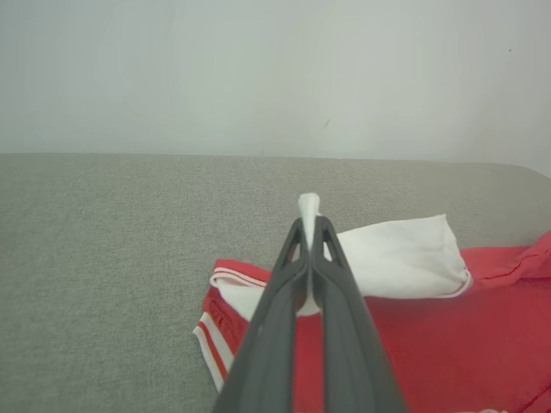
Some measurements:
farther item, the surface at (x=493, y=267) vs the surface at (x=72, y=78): The surface at (x=72, y=78)
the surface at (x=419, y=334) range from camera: 7.6 inches
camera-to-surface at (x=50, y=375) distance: 5.9 inches
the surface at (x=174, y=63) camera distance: 17.4 inches
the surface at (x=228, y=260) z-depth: 8.7 inches
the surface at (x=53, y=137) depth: 18.3 inches
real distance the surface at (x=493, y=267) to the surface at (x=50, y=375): 13.8 inches
